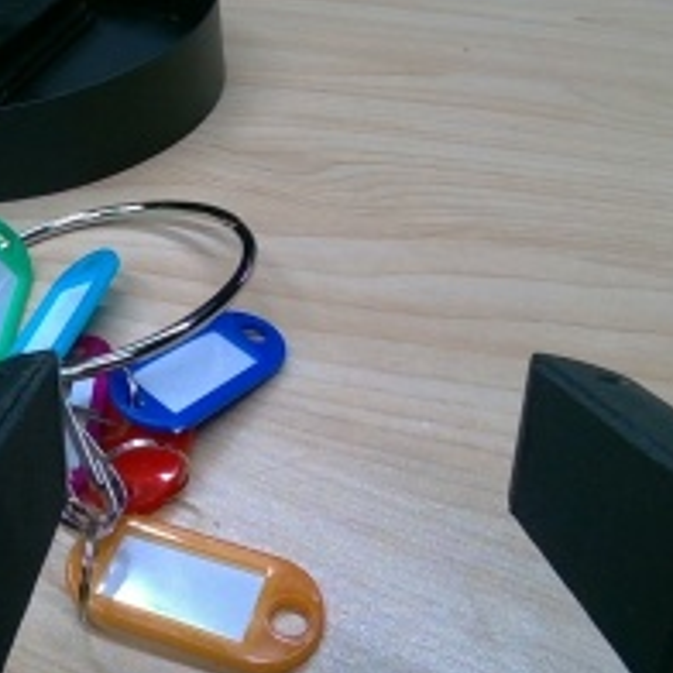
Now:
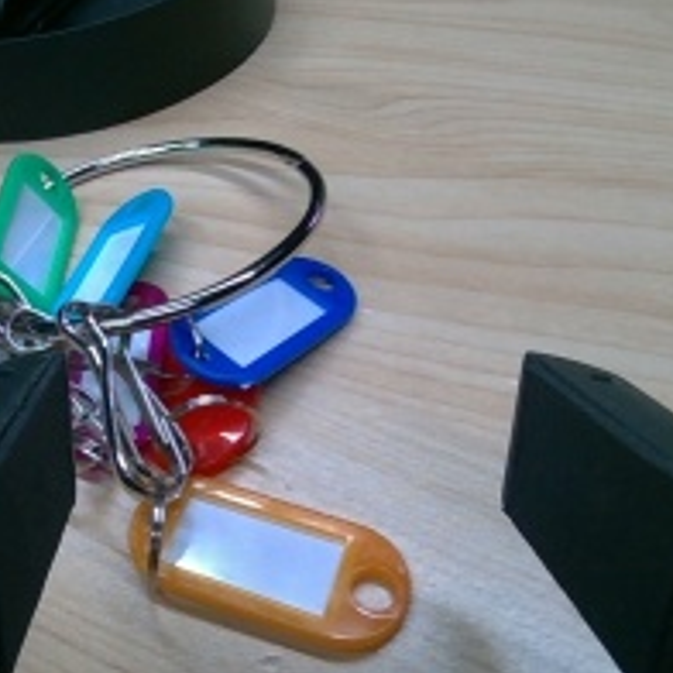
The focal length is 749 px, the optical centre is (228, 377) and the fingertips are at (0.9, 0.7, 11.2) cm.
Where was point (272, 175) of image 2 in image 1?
[215, 236]
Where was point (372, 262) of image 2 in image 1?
[303, 316]
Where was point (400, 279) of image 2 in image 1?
[327, 331]
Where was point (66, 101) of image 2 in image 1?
[28, 166]
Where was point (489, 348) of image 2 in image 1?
[407, 394]
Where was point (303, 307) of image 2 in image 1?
[236, 357]
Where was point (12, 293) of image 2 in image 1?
out of view
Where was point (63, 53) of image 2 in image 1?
[26, 122]
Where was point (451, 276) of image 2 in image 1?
[375, 328]
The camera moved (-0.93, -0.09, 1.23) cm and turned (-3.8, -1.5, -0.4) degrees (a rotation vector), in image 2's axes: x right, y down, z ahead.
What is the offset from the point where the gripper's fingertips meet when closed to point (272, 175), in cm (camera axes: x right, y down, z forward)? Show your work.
Same point in image 1: (215, 236)
Lens distortion: small
Corrected for the turn = (215, 236) rotated by (3.8, 1.5, 0.4) degrees = (236, 184)
Shift in x = 236 - 272 = -36 px
Pixels from centre = 236 - 228 = 8 px
Depth = (focal length * move right - pixels from centre * move ahead) / shift = (749 * (-0.93) - 8 * 1.23) / (-36) = (-696.57 - 9.84) / (-36) = -706.41 / (-36) = 19.6 cm
Right of the camera = (x - centre x) * depth / focal length = (272 - 228) * 19.6 / 749 = 1.2 cm
Down from the camera = (y - centre y) * depth / focal length = (175 - 377) * 19.6 / 749 = -5.3 cm
From the fingertips = (right, down, depth) - fingertips = (1.2, -5.3, 19.6) - (0.9, 0.7, 11.2) = (0.3, -6.0, 8.4) cm
If I closed now, would that point be between the fingertips? no
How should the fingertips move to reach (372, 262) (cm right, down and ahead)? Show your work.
Same point in image 1: (303, 316)
Lens distortion: small
Corrected for the turn = (303, 316) rotated by (3.8, 1.5, 0.4) degrees = (324, 266)
Shift in x = 324 - 372 = -48 px
Pixels from centre = 324 - 228 = 96 px
Depth = (focal length * move right - pixels from centre * move ahead) / shift = (749 * (-0.93) - 96 * 1.23) / (-48) = (-696.57 - 118.08) / (-48) = -814.65 / (-48) = 17.0 cm
Right of the camera = (x - centre x) * depth / focal length = (372 - 228) * 17.0 / 749 = 3.3 cm
Down from the camera = (y - centre y) * depth / focal length = (262 - 377) * 17.0 / 749 = -2.6 cm
From the fingertips = (right, down, depth) - fingertips = (3.3, -2.6, 17.0) - (0.9, 0.7, 11.2) = (2.4, -3.3, 5.8) cm
If I closed now, would that point be between the fingertips? no
